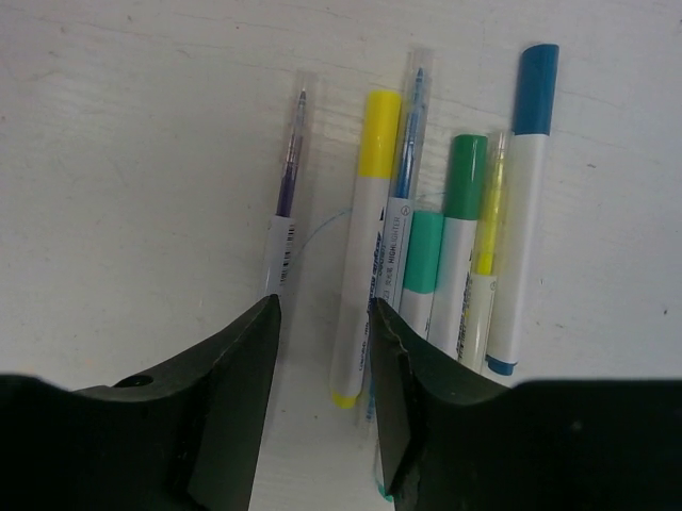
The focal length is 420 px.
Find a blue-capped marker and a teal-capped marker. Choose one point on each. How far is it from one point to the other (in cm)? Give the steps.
Blue-capped marker: at (538, 66), depth: about 14.7 cm
Teal-capped marker: at (427, 223), depth: about 15.8 cm
Offset across the image: about 6.7 cm
Depth offset = 15.8 - 14.7 = 1.1 cm
Straight-line distance = sqrt(offset across the image^2 + depth offset^2) = sqrt(6.7^2 + 1.1^2) = 6.8 cm
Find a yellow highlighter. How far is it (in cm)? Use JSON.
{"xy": [484, 263], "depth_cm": 16.1}
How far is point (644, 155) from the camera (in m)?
0.157
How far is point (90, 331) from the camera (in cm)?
17.3
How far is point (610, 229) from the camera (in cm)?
16.3
